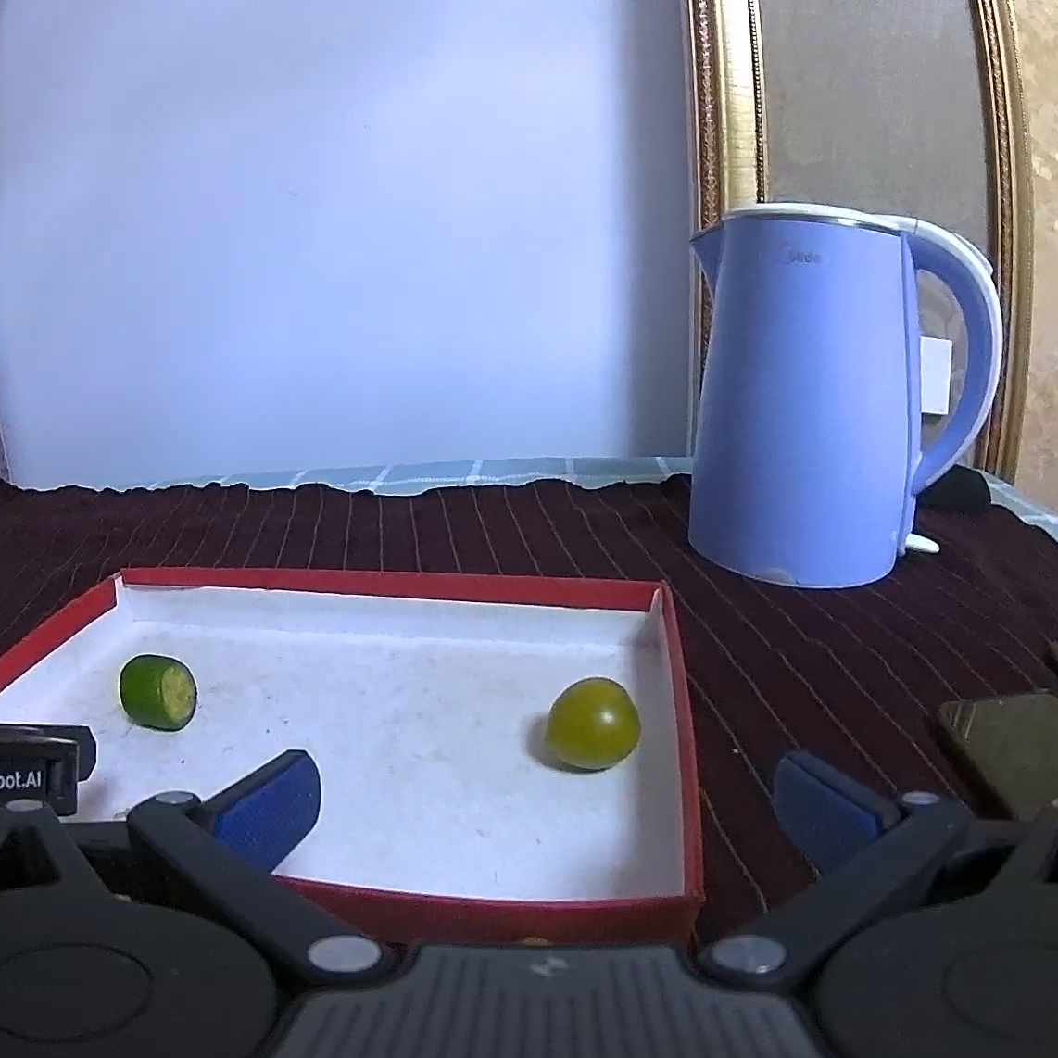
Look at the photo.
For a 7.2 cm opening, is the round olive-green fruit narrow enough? Yes.
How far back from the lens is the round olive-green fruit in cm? 24
